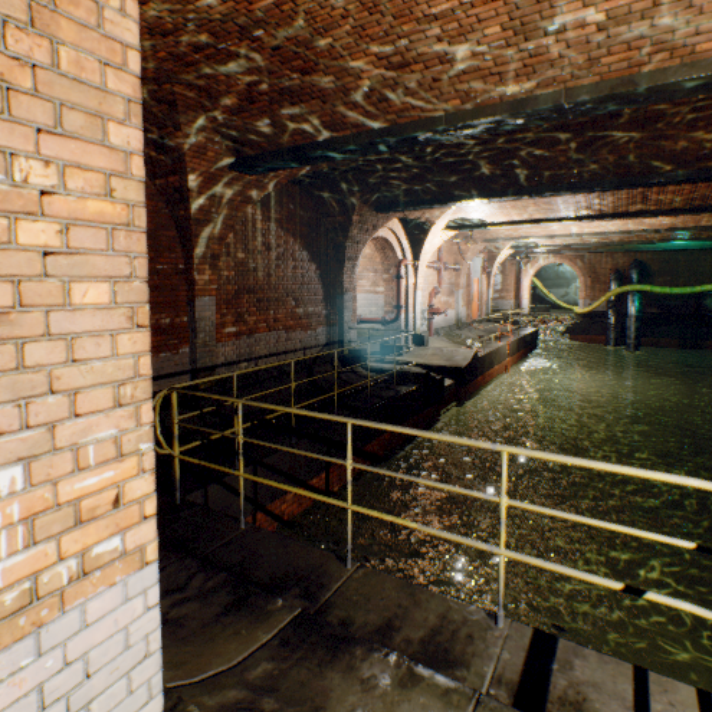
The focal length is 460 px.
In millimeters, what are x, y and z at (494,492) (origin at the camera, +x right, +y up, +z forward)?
(4697, -4627, 16611)

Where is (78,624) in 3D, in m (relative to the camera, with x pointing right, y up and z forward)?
(-0.94, -0.90, 1.57)

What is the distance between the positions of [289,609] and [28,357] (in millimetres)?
2817

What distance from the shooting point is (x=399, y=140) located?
5761mm

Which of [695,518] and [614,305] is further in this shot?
[614,305]

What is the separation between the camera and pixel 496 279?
113 feet

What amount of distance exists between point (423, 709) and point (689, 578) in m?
14.0

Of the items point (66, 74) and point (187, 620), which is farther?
point (187, 620)

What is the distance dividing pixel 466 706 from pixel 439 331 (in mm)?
16902

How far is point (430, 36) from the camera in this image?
160 inches

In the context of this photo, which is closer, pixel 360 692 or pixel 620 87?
pixel 360 692

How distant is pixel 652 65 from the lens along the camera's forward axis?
4.26 m

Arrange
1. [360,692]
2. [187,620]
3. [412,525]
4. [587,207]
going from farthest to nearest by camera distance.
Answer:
[587,207]
[412,525]
[187,620]
[360,692]

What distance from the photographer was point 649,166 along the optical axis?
8.26 m

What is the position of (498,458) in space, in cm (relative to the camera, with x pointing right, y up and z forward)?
(562, -398, 1915)

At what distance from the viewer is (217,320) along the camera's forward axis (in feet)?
28.1

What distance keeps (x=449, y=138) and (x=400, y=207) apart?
5.27 meters

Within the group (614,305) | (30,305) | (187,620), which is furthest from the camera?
(614,305)

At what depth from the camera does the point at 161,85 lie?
16.4 ft

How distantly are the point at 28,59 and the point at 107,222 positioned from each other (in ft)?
1.65

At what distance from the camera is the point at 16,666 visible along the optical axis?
1.41 meters

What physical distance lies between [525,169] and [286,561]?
26.3ft

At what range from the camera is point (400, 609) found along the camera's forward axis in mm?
3650
